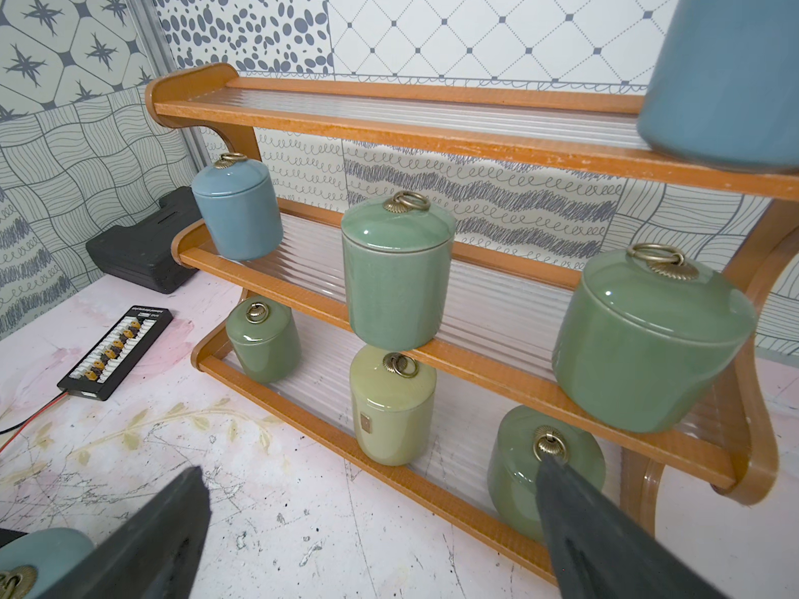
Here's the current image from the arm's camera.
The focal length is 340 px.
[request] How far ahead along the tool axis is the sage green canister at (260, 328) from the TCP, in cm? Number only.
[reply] 25.0
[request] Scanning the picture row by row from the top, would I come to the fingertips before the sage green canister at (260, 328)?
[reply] no
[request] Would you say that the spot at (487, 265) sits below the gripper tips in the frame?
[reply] no
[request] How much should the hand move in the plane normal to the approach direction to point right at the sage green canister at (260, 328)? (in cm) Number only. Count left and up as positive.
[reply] (12.1, -11.6)
